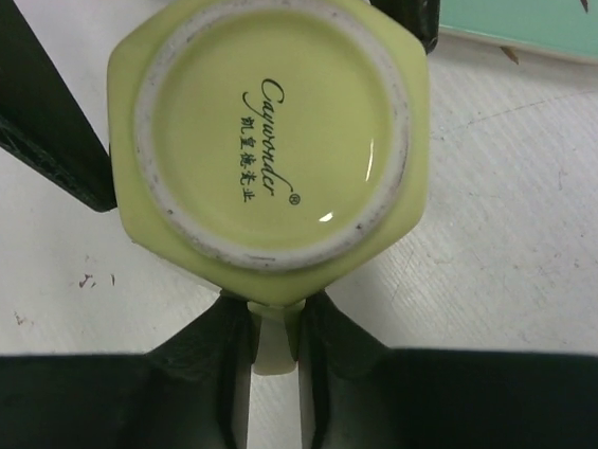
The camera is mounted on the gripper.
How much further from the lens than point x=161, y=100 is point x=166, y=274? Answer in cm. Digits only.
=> 13.3
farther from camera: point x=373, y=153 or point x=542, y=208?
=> point x=542, y=208
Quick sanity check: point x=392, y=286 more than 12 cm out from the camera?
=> Yes.
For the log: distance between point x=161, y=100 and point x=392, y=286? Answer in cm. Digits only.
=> 14.2
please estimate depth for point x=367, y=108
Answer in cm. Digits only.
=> 7.7
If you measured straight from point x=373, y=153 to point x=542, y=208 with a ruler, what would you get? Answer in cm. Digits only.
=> 14.3
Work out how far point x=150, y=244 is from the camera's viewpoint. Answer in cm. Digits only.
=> 7.9
